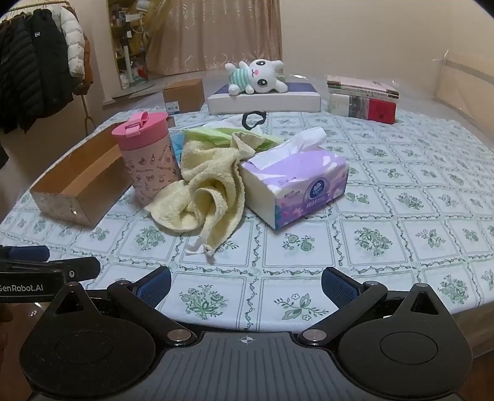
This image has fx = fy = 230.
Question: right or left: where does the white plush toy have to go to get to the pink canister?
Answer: left

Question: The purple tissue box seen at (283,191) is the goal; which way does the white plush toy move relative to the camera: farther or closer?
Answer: closer

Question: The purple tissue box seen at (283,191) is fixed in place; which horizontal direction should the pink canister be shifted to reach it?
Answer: right

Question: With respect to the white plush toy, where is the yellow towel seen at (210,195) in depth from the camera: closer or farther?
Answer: closer

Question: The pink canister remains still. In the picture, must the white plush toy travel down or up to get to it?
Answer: down

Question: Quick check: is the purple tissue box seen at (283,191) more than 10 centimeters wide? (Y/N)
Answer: N

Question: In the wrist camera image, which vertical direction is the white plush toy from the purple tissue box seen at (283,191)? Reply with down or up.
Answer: up

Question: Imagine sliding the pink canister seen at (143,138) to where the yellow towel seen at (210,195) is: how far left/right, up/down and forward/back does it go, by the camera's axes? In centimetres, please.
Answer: 9.7 centimeters to the right; 8.1 centimeters down; 0.1 centimeters forward

